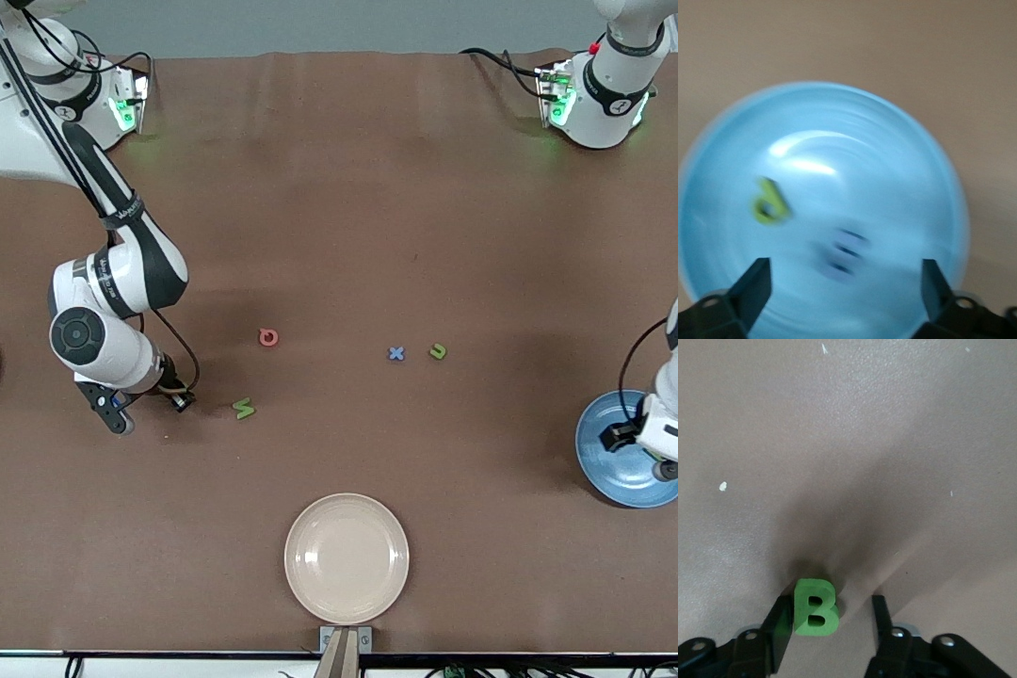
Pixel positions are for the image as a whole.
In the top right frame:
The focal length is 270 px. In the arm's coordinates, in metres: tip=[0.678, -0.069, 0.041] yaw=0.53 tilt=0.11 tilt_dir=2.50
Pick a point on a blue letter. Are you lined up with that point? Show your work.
Blue letter: pixel (844, 250)
Spot straight below the gripper: (851, 256)
Offset right in the image ~ -0.006 m
Offset up in the image ~ 0.005 m
Image right, in the arm's axes = (cos(yaw), sin(yaw)) = (cos(0.53), sin(0.53)) = (0.863, 0.506)
Image up, in the arm's axes = (-sin(yaw), cos(yaw)) = (-0.506, 0.863)
Move = offset right * image right + offset up * image up = -0.006 * (0.863, 0.506) + 0.005 * (-0.506, 0.863) = (-0.008, 0.001) m
Target = tip + move = (0.678, -0.069) + (-0.008, 0.001) = (0.670, -0.068) m
Length of the move = sqrt((-0.008)**2 + 0.001**2) = 0.008 m
Lined up (within 0.02 m)? 0.008 < 0.02, so yes
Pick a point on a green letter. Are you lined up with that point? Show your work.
Green letter: pixel (769, 204)
Spot straight below the gripper: (851, 256)
Offset right in the image ~ -0.061 m
Offset up in the image ~ 0.040 m
Image right, in the arm's axes = (cos(yaw), sin(yaw)) = (cos(0.53), sin(0.53)) = (0.863, 0.506)
Image up, in the arm's axes = (-sin(yaw), cos(yaw)) = (-0.506, 0.863)
Move = offset right * image right + offset up * image up = -0.061 * (0.863, 0.506) + 0.040 * (-0.506, 0.863) = (-0.073, 0.004) m
Target = tip + move = (0.678, -0.069) + (-0.073, 0.004) = (0.605, -0.065) m
Length of the move = sqrt((-0.073)**2 + 0.004**2) = 0.073 m
Lined up (within 0.02 m)? 0.073 >= 0.02, so no
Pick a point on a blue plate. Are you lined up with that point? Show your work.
Blue plate: pixel (917, 162)
Spot straight below the gripper: (851, 256)
Offset right in the image ~ 0.047 m
Offset up in the image ~ 0.069 m
Image right, in the arm's axes = (cos(yaw), sin(yaw)) = (cos(0.53), sin(0.53)) = (0.863, 0.506)
Image up, in the arm's axes = (-sin(yaw), cos(yaw)) = (-0.506, 0.863)
Move = offset right * image right + offset up * image up = 0.047 * (0.863, 0.506) + 0.069 * (-0.506, 0.863) = (0.006, 0.083) m
Target = tip + move = (0.678, -0.069) + (0.006, 0.083) = (0.684, 0.014) m
Length of the move = sqrt(0.006**2 + 0.083**2) = 0.083 m
Lined up (within 0.02 m)? 0.083 >= 0.02, so no
